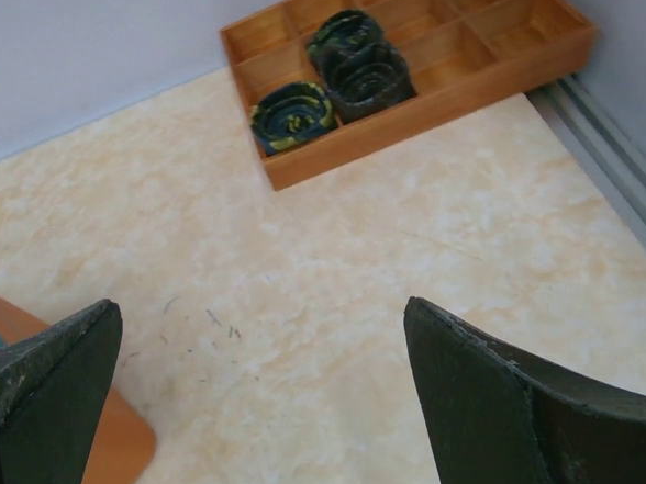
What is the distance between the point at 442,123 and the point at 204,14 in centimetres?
34.9

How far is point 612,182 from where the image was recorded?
0.46 m

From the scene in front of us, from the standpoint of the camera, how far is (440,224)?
1.515ft

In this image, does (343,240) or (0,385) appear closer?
(0,385)

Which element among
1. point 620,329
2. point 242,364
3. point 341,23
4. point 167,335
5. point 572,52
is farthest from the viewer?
point 341,23

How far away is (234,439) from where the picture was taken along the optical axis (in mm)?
397

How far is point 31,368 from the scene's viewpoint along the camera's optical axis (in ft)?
0.28

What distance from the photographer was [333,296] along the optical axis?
1.462 ft

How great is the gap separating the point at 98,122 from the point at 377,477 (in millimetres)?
590

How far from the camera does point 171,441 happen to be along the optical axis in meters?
0.41

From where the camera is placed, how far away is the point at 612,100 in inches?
19.81

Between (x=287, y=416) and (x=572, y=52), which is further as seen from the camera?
(x=572, y=52)

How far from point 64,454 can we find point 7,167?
710 mm

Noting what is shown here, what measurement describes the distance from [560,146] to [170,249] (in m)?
0.41

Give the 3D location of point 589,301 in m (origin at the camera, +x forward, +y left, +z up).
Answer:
(0.399, -0.211, -0.047)

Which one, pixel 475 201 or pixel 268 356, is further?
pixel 475 201

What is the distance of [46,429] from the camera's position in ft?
0.30

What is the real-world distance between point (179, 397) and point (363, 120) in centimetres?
32.1

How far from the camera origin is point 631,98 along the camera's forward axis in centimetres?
47.9

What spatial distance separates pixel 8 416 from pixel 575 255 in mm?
435

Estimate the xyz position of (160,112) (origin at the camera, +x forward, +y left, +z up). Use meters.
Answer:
(0.639, 0.226, 0.180)

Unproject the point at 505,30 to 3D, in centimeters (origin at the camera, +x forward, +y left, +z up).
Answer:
(54.7, -20.1, 23.5)

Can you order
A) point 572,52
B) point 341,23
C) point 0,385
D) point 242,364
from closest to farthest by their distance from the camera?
point 0,385 < point 242,364 < point 572,52 < point 341,23
